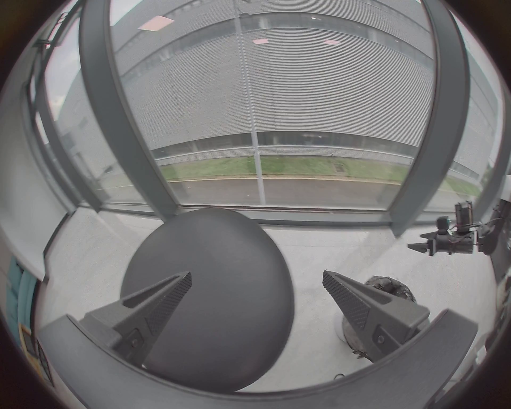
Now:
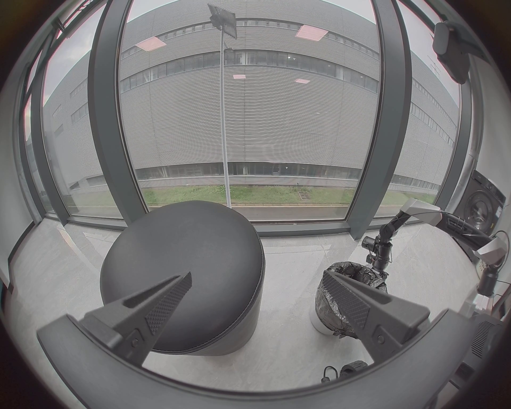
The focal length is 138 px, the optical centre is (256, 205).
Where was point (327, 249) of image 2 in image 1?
[364, 245]
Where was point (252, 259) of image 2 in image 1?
[278, 318]
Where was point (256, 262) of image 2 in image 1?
[283, 321]
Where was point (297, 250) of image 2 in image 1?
[331, 243]
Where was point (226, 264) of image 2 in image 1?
[245, 323]
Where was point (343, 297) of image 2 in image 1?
on the gripper
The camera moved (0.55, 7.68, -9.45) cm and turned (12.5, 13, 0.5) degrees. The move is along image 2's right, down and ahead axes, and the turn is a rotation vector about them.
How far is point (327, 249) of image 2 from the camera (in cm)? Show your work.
Same point in image 1: (364, 245)
Lens distortion: too large to triangulate
Estimated depth ≈ 74.1 cm
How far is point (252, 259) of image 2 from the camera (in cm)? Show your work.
Same point in image 1: (278, 318)
Lens distortion: too large to triangulate
Estimated depth ≈ 19.8 cm
